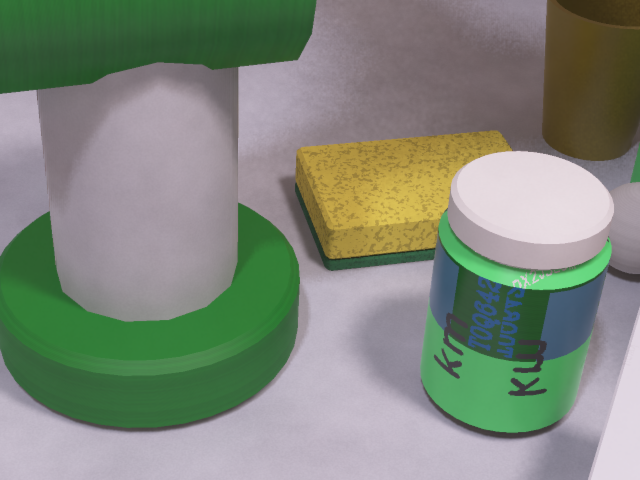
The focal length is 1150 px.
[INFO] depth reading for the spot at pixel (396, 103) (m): 0.662
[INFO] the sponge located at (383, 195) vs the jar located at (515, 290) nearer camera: jar
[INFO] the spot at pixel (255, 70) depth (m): 0.687
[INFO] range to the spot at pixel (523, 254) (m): 0.398
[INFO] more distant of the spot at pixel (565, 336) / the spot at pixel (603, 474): spot at pixel (565, 336)
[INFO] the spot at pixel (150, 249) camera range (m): 0.424
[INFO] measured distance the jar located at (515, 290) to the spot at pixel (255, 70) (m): 0.324
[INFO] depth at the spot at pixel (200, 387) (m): 0.436
